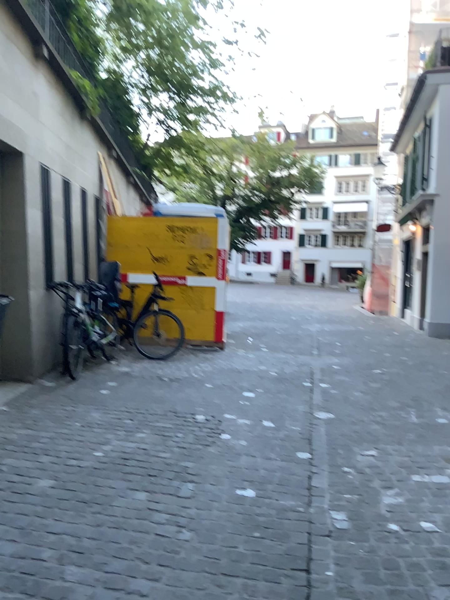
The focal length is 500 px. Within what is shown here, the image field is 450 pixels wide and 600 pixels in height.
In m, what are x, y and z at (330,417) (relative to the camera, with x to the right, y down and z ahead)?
(0.93, 1.08, 4.37)

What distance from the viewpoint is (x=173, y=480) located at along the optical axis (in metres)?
2.96

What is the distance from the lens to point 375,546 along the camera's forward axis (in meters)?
2.35

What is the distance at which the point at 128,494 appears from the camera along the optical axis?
2.75 meters

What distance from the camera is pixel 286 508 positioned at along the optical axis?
2709 mm

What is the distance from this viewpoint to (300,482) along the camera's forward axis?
3041 mm

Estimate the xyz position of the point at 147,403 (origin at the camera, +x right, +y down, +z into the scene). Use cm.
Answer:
(-70, 100, 456)

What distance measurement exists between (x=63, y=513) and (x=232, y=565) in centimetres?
90

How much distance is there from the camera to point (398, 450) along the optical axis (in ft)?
11.8

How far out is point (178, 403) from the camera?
461 cm

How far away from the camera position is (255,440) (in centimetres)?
374

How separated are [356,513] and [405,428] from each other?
1565mm

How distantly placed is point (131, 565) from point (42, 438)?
1691mm

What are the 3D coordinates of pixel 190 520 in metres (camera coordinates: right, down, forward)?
(-0.17, 1.15, 2.52)

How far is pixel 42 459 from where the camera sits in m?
3.17
